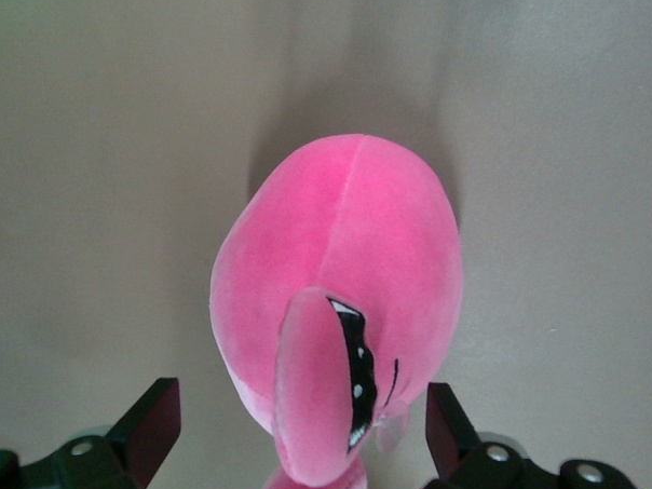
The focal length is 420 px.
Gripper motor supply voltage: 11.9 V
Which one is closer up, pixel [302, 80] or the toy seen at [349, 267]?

toy seen at [349, 267]

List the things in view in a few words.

Pink plush toy, two black gripper fingers, plain greyish surface

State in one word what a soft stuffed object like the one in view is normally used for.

Play

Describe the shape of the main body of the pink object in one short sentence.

It is rounded, like an egg.

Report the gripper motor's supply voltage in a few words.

11.9 V

